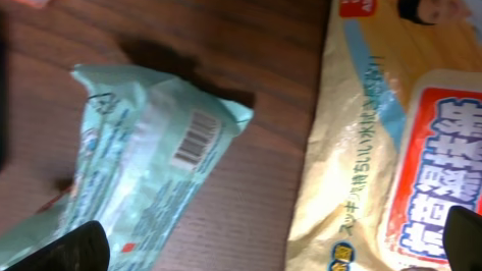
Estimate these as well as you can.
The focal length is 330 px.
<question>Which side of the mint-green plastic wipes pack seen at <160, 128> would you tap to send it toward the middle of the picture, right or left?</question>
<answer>Left</answer>
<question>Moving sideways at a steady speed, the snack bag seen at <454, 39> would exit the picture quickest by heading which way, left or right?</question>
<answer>Right</answer>
